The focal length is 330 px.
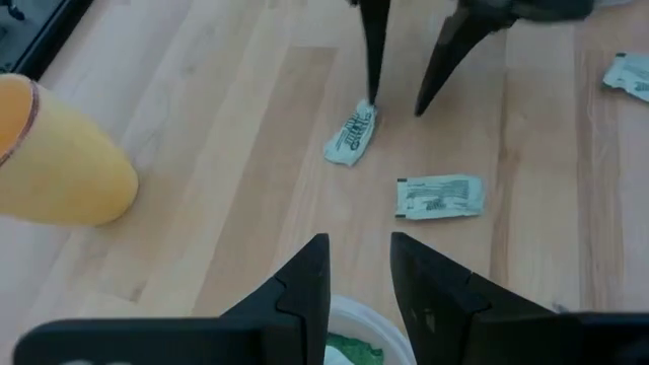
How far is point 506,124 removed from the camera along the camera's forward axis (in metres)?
0.234

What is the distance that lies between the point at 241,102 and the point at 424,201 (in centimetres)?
18.3

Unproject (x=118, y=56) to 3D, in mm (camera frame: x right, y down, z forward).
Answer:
(-234, -145, 364)

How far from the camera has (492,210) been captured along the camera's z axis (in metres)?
0.213

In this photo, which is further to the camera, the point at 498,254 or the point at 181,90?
the point at 181,90

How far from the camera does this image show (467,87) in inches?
9.95

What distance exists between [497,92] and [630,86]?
0.082 m

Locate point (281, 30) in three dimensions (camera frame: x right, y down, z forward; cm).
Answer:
(-4.5, -15.4, 32.4)

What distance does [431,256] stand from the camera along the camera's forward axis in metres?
0.086

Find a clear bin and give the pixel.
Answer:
(355, 330)

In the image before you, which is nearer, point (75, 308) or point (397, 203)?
point (397, 203)

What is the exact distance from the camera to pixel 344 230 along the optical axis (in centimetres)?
22.9

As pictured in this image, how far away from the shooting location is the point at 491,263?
0.658 ft

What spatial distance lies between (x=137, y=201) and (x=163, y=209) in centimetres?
2.9

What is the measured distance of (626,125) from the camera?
0.709ft

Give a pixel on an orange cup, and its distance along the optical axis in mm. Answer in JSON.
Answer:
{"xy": [61, 152], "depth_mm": 205}

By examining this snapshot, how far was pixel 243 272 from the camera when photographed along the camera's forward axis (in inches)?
9.13

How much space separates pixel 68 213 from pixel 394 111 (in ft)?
0.827

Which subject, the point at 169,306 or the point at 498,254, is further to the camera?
the point at 169,306
